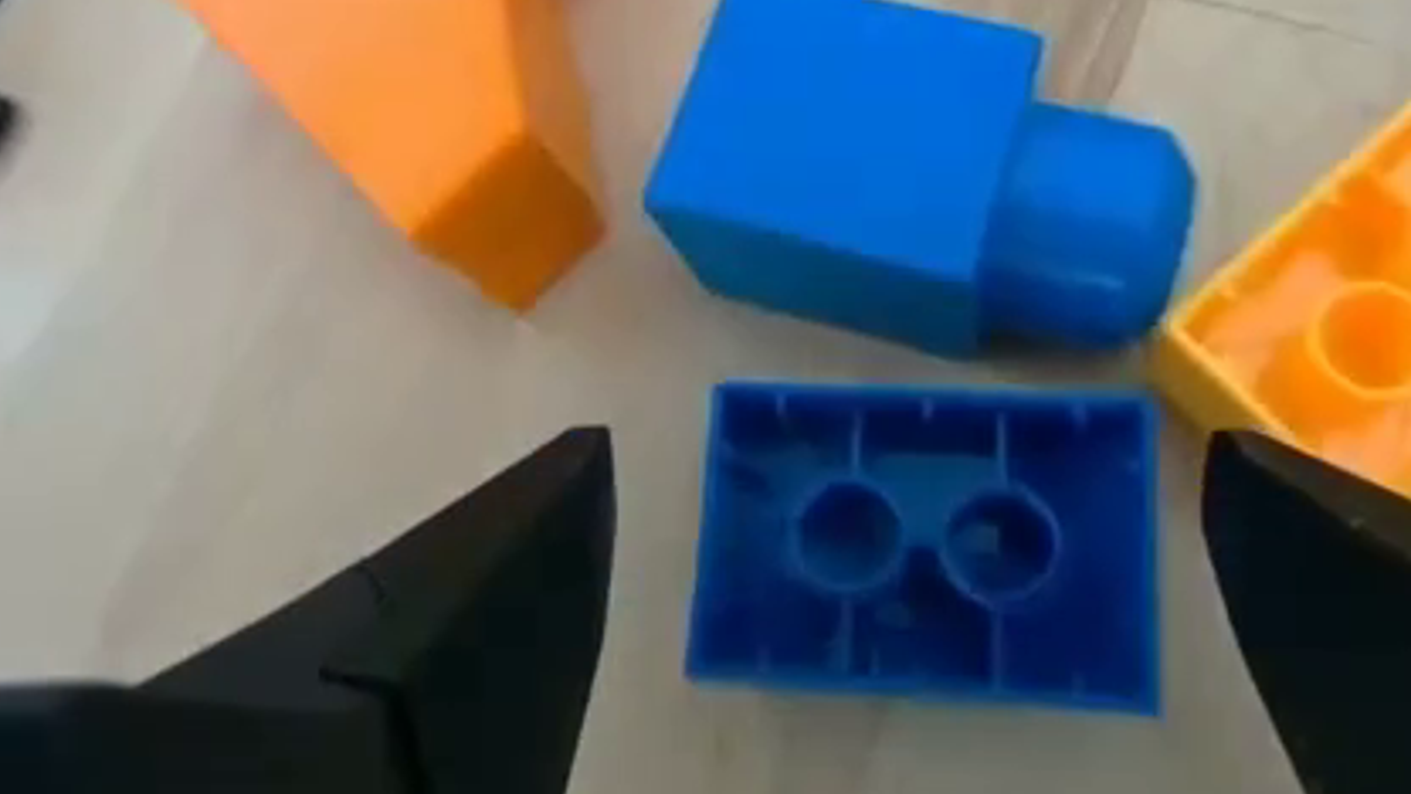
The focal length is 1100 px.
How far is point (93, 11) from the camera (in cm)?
18.6
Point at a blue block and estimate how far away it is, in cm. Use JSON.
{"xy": [931, 541], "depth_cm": 11.5}
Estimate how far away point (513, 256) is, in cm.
14.5
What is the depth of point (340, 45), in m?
0.139
